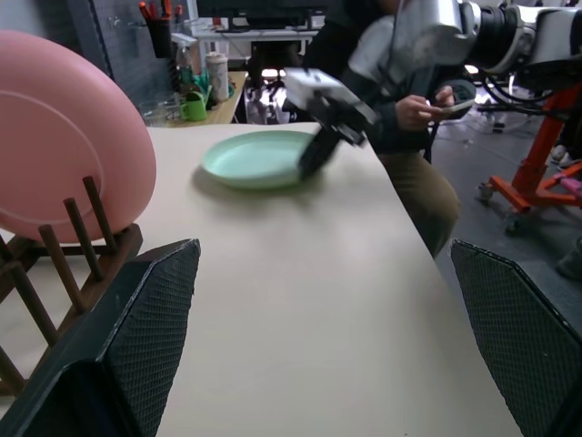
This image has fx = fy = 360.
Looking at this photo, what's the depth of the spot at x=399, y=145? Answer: Approximately 891 millimetres
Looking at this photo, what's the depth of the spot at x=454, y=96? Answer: Approximately 859 millimetres
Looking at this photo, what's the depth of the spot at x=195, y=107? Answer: Approximately 1129 millimetres
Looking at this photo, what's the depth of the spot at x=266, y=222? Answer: Approximately 411 millimetres
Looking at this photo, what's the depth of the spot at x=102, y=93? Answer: Approximately 276 millimetres
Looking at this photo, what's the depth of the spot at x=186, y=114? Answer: Approximately 1135 millimetres
